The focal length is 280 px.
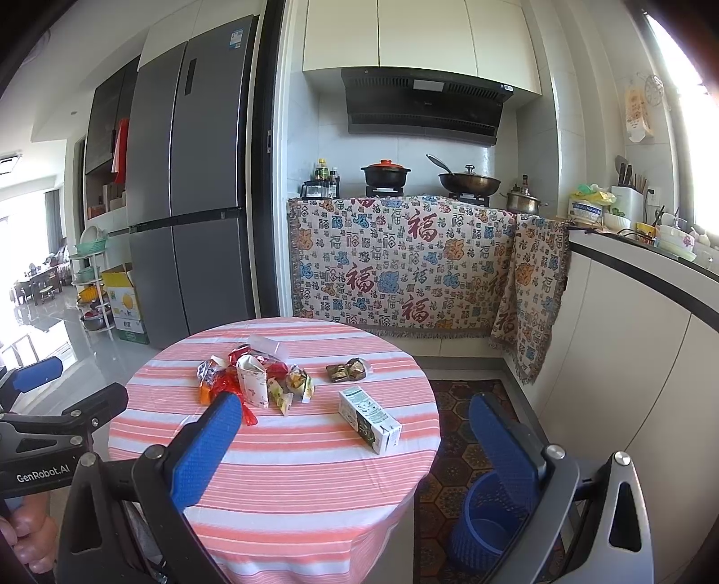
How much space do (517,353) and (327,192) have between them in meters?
1.149

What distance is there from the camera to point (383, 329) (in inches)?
48.71

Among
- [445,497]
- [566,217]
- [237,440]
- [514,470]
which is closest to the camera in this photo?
[514,470]

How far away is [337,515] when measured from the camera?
0.276 metres

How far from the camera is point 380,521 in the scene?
0.895ft

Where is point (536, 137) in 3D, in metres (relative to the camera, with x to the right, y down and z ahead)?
(1.005, -0.956, 1.048)

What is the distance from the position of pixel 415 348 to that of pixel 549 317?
64.1 centimetres

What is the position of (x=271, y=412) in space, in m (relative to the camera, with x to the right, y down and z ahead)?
(-0.146, 0.179, 0.450)

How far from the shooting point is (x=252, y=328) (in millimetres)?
750

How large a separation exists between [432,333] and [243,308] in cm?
87.7

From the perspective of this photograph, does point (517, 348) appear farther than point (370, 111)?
No

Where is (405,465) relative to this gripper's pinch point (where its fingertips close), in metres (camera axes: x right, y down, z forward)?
(0.073, 0.189, 0.225)

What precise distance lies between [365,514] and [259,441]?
20.2 centimetres

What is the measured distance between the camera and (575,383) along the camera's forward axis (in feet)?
2.089

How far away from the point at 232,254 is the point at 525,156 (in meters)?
1.701

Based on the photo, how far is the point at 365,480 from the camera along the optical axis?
0.330 m

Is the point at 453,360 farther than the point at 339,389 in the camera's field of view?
Yes

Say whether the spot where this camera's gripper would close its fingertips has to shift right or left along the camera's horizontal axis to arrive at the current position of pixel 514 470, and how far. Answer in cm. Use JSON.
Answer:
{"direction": "right", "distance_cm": 5.4}

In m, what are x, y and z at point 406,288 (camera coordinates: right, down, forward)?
(0.219, -0.095, 1.143)

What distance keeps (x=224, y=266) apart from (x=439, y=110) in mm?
1396

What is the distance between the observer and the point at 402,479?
12.99 inches

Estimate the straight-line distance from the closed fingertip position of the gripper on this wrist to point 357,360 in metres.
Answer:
0.434

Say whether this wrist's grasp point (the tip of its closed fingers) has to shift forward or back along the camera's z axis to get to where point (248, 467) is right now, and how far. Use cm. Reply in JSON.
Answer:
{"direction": "forward", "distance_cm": 20.4}

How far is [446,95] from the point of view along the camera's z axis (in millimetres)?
1088

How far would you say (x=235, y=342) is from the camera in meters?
0.667

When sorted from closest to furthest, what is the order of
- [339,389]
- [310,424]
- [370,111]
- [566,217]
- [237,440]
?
[237,440] → [310,424] → [339,389] → [566,217] → [370,111]
